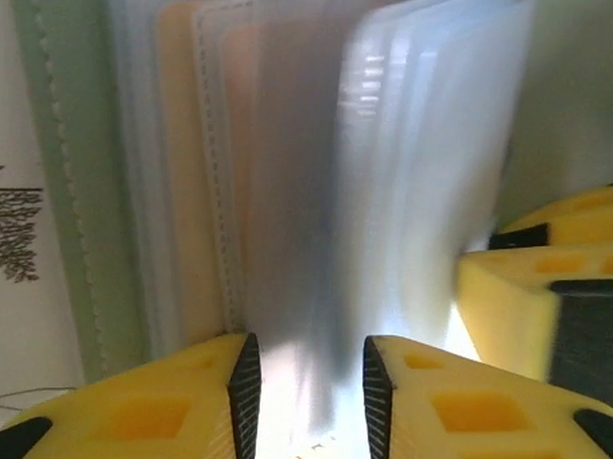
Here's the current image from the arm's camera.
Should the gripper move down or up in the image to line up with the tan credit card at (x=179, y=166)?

Up

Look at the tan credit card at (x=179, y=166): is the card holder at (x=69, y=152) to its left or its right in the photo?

Left

